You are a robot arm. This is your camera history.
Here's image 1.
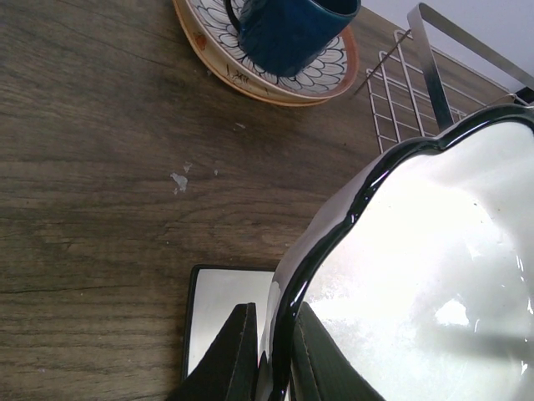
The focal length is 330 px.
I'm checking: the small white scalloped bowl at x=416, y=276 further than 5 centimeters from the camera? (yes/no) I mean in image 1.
Yes
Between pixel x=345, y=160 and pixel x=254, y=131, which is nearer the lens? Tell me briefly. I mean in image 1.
Going with pixel x=254, y=131.
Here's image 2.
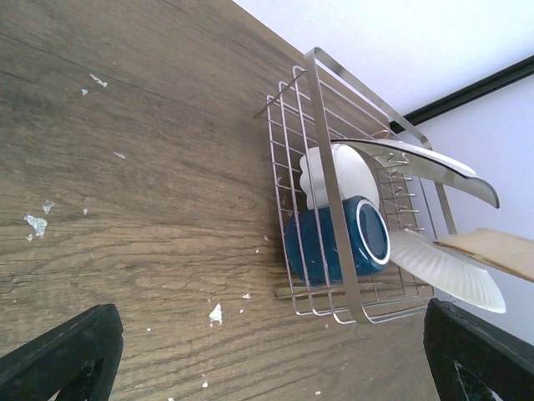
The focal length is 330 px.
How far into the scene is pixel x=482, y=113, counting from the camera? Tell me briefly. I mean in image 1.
8.0 centimeters, roughly.
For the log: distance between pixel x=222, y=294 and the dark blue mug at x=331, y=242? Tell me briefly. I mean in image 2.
Somewhere around 11.8 centimeters.
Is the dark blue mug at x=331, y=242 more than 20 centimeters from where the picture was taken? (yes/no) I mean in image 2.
Yes
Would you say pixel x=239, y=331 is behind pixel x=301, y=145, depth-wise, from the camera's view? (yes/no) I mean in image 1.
No
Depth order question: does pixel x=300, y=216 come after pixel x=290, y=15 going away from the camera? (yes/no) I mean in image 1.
Yes
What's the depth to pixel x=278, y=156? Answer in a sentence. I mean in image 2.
That's 45.3 centimeters.
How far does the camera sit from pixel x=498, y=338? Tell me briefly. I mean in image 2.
Roughly 6.8 centimeters from the viewpoint.
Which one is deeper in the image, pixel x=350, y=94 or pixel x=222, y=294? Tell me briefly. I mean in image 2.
Probably pixel x=350, y=94.
